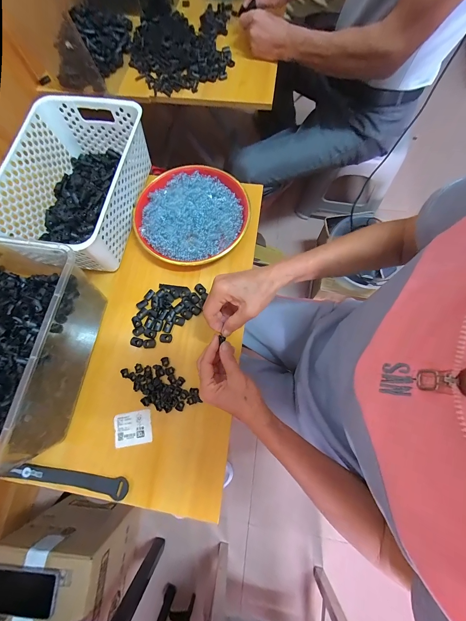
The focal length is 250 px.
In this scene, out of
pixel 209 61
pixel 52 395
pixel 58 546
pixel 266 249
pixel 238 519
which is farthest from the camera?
pixel 266 249

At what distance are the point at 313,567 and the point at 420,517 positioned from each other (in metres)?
0.862

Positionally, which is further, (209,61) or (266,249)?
(266,249)

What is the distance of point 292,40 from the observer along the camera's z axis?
586 millimetres

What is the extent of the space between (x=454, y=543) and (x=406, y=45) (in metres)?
0.756

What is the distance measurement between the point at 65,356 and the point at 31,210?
11.71 inches

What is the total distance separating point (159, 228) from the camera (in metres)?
0.477

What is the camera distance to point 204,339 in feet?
1.433

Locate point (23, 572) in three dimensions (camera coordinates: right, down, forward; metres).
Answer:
(-0.443, 0.551, 0.506)

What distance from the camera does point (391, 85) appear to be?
0.616 meters

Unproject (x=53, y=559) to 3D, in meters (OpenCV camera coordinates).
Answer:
(-0.384, 0.531, 0.516)

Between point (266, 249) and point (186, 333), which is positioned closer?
point (186, 333)

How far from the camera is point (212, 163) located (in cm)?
101.5

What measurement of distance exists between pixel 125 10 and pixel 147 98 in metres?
0.283

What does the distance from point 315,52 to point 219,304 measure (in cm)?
63.5

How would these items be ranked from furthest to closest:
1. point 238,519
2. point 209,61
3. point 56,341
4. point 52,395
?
point 238,519
point 209,61
point 56,341
point 52,395

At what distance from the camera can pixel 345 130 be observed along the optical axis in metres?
0.683

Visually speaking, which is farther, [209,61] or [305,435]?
[209,61]

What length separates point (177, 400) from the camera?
39.8 cm

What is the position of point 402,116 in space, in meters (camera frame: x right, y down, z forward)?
(0.442, -0.507, 0.678)

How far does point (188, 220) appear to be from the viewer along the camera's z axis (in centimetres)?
48.0

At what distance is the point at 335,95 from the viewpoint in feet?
2.176

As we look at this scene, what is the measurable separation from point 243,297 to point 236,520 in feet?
2.736
